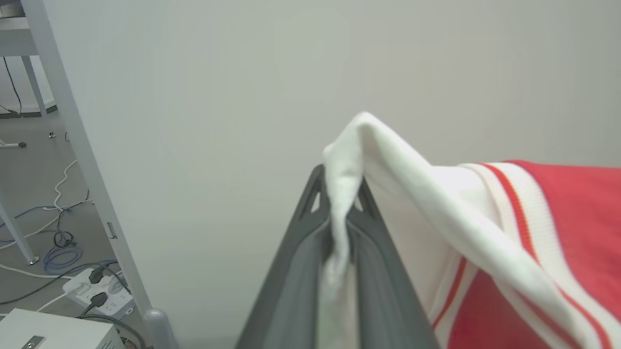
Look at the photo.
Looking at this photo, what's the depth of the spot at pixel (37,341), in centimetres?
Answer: About 61.8cm from the camera.
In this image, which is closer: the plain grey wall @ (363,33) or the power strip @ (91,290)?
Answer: I'd say the plain grey wall.
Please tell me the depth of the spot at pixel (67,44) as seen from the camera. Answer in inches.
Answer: Its depth is about 14.3in.
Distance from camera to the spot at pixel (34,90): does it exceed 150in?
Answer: No
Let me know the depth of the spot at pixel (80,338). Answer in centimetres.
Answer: 63.5cm from the camera.
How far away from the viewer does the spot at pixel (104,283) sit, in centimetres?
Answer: Around 93.4cm.
